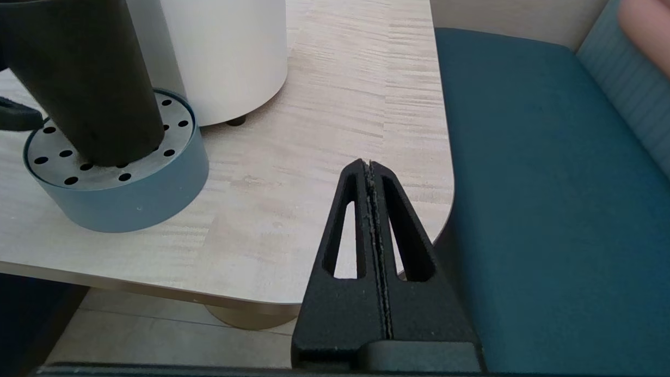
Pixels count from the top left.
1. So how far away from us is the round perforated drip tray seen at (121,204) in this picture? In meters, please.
0.246 meters
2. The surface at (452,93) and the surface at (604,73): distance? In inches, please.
20.4 inches
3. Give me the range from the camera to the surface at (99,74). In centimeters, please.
20.7 centimeters
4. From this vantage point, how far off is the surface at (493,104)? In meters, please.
0.908 meters
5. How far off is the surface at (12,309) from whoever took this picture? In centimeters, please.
81.6 centimeters
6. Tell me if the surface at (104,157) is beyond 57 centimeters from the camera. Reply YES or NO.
NO
